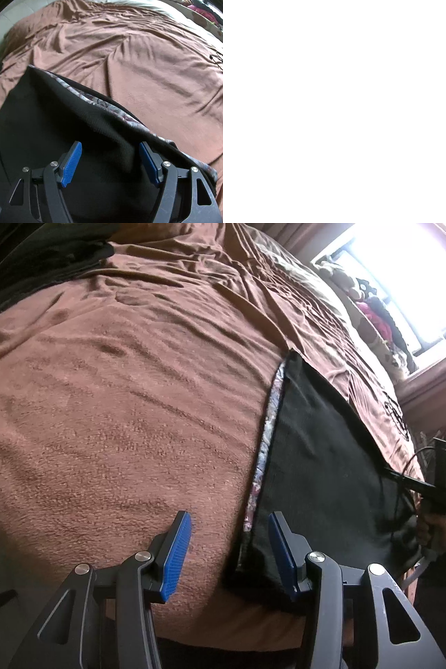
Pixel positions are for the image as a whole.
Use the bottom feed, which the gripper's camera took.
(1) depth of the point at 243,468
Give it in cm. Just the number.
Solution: 17.0
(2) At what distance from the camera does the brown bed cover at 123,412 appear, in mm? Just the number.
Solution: 135
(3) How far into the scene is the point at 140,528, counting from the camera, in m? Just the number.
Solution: 0.107
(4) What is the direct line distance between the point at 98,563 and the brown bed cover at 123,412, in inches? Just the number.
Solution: 3.9
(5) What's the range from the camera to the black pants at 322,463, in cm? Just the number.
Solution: 22.0
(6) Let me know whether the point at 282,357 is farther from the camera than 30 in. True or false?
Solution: False
